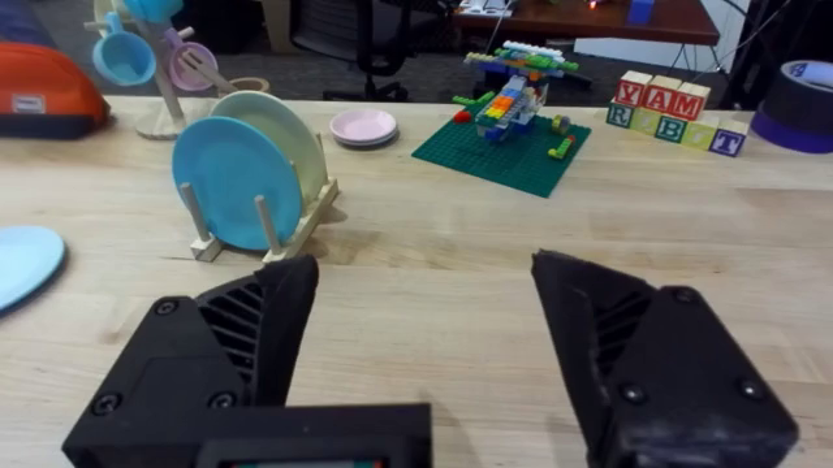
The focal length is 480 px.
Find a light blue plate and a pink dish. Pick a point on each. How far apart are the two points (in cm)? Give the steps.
Light blue plate: at (30, 242), depth ≈ 42.2 cm
Pink dish: at (359, 125), depth ≈ 58.1 cm
Offset across the image ≈ 30.5 cm
Depth offset = 58.1 − 42.2 = 15.9 cm
Total distance = √(offset across the image² + depth offset²) = √(30.5² + 15.9²) = 34.4 cm
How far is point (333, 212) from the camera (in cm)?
46.1
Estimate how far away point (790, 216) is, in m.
0.454
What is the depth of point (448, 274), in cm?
39.7
